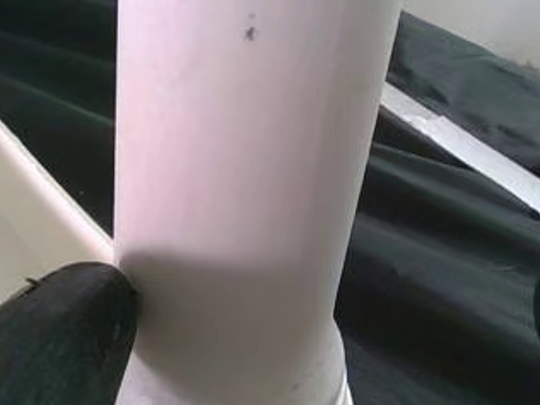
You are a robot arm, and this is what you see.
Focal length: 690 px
Guess how far pixel (284, 118) is from the lens. Answer in inches. Just the number.
3.3

Estimate the distance from the camera to pixel (110, 301). Answer in inches. Just the number.
3.3

How far off is pixel (175, 69) from whoever took this picture, in inches? Just the number.
3.2

